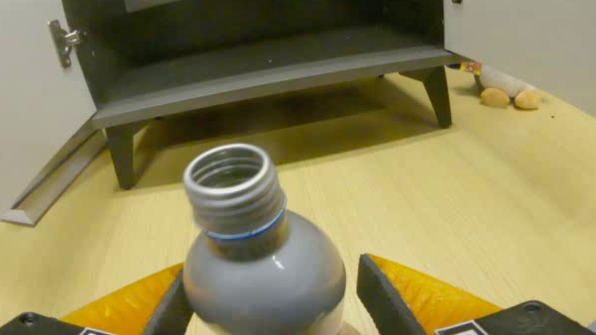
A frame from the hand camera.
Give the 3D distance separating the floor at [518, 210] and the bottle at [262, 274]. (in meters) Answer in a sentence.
The segment joining the floor at [518, 210] and the bottle at [262, 274] has a length of 0.295 m.
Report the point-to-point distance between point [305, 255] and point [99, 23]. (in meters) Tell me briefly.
The distance from point [305, 255] to point [99, 23] is 0.436 m.
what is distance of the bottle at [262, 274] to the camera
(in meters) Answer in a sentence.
The bottle at [262, 274] lies at roughly 0.098 m from the camera.
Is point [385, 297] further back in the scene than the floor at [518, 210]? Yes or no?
No.
